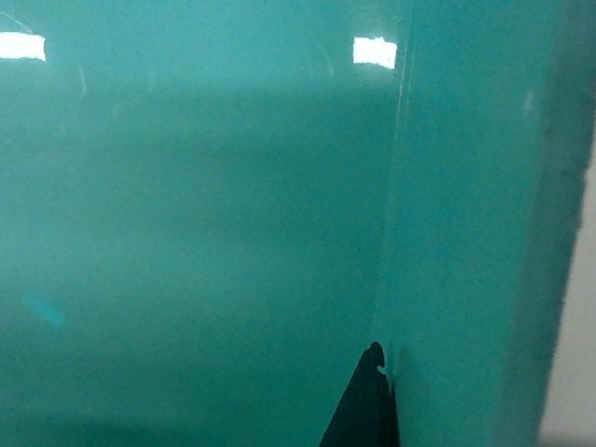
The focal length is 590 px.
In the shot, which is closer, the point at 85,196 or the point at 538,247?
the point at 538,247

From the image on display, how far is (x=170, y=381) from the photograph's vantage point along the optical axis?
15.3 cm

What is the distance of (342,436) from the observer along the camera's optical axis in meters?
0.08

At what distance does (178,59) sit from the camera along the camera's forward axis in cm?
14.1

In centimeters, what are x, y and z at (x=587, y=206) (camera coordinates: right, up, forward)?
(6.7, 0.4, 13.2)

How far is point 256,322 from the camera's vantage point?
0.15m

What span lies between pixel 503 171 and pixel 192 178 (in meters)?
0.09

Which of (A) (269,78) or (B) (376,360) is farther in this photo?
(A) (269,78)

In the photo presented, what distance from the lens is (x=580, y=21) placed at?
0.259 feet

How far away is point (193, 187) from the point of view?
0.14 metres

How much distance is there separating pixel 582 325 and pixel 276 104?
8.9cm

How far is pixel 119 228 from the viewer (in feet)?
0.49

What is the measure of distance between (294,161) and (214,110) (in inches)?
0.89

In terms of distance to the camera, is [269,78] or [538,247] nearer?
[538,247]

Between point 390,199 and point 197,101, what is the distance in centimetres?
5.2

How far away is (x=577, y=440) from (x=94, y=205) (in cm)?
13.2

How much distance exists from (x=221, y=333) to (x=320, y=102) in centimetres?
6.3

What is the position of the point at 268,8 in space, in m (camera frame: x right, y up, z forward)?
(-0.007, 0.050, 0.137)

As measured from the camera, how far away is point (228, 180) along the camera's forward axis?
0.14 meters

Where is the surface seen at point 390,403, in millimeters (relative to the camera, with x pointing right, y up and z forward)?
(14, -27, 86)

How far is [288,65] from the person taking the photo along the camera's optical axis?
0.14m
